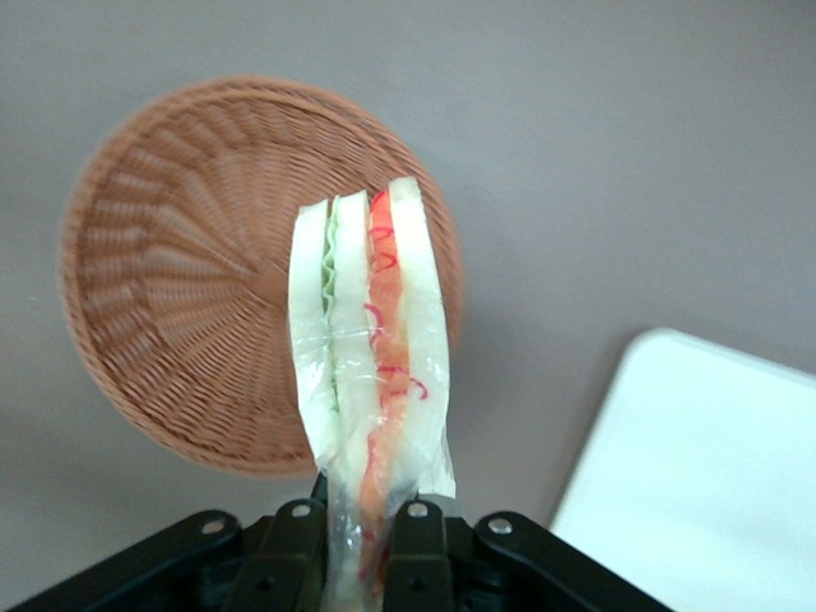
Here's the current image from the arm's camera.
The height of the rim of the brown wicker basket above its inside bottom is 0.046m.
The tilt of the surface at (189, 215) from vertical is 89°.
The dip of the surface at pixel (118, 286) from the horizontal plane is 56°.
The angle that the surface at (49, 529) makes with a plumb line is 90°.
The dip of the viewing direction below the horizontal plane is 79°.
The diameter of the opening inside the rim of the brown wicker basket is 0.266m.
